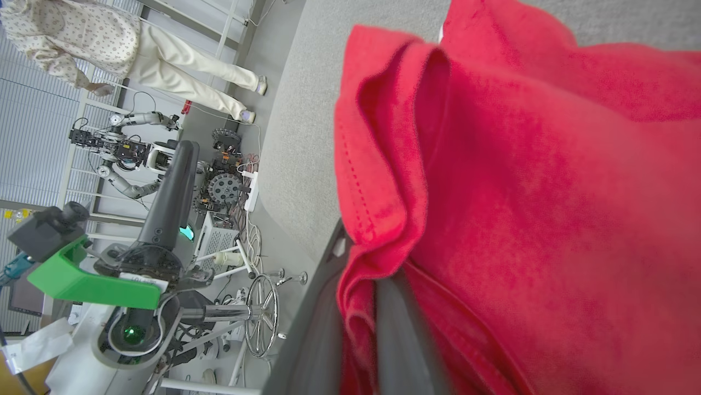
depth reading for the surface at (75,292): 17.6 cm
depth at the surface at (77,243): 20.3 cm
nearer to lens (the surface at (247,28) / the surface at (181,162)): the surface at (181,162)
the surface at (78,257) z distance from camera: 20.2 cm
